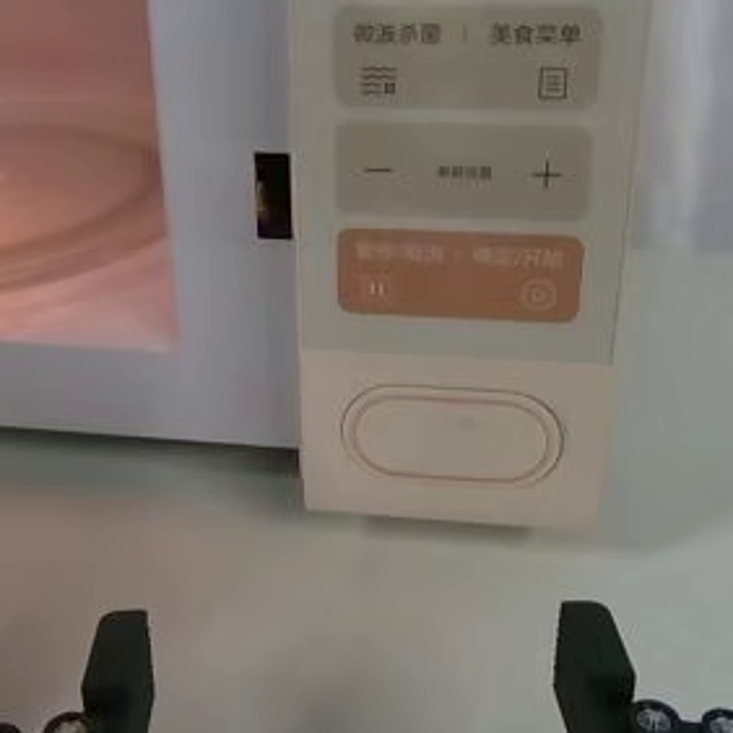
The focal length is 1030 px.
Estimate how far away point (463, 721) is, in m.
0.24
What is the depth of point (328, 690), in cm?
24.8
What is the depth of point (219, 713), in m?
0.24
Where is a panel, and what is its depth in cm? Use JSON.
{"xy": [456, 437], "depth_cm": 26.9}
